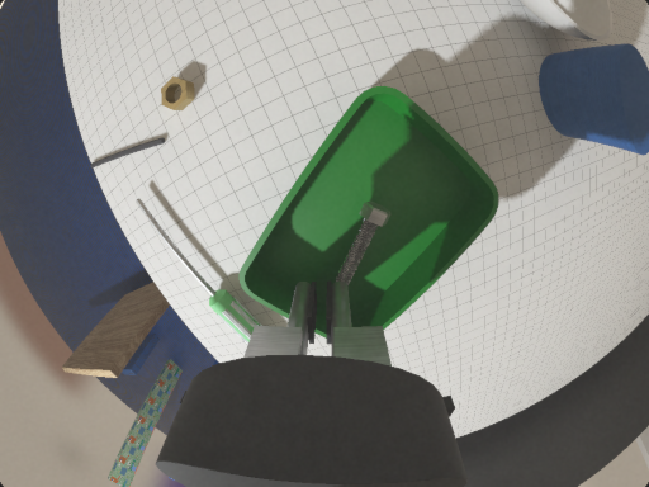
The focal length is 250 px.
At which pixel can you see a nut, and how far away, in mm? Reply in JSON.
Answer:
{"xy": [171, 90], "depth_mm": 97}

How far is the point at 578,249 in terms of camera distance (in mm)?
127

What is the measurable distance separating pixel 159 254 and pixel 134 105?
0.10m

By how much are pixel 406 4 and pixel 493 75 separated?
0.188 ft

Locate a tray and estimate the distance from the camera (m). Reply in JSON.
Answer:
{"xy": [387, 179], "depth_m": 0.115}

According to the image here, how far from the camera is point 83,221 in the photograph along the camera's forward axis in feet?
3.90

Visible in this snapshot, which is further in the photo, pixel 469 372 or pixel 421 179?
pixel 469 372

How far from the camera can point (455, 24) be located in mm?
79

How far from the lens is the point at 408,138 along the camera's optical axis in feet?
0.35

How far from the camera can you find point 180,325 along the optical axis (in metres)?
1.51

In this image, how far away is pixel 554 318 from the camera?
0.16 metres

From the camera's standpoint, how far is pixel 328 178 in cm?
11.6

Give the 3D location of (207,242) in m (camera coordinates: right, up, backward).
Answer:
(-0.070, 0.000, -0.138)

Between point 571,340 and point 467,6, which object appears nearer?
point 467,6

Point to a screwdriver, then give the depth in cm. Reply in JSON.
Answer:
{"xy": [218, 298], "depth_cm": 14.0}

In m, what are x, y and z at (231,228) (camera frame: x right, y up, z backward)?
(-0.052, 0.008, -0.133)

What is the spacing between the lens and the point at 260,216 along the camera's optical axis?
5.10 inches

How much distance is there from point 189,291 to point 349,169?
0.434 ft

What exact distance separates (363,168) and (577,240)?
18.2 cm

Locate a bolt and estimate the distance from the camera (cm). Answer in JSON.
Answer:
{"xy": [363, 239], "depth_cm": 11.9}

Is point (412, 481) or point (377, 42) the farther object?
point (377, 42)
